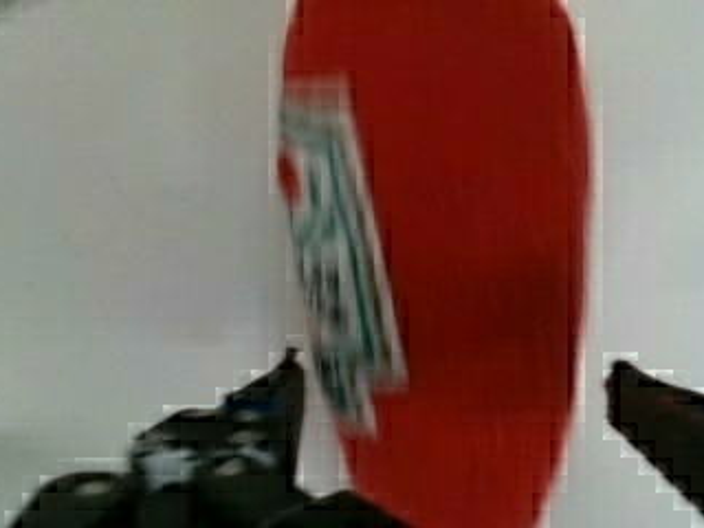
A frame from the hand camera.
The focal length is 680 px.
Between the spot at pixel column 12, row 84 and the spot at pixel column 190, row 480, the one closer to the camera is the spot at pixel column 190, row 480.
The camera sees the spot at pixel column 267, row 194 at a depth of 0.179 m.
Comparing the spot at pixel column 58, row 168 with the spot at pixel column 502, row 247, the object at greater depth is the spot at pixel column 58, row 168.
The spot at pixel column 53, row 80 is at a depth of 0.174 m.
Going straight from the spot at pixel column 53, row 80 to the spot at pixel column 502, row 247 covers 0.122 m.
The spot at pixel column 423, row 476 has a depth from the camera of 0.155 m.
Measured point to point, the spot at pixel column 58, row 168 and the spot at pixel column 423, row 476 are 0.119 m apart.
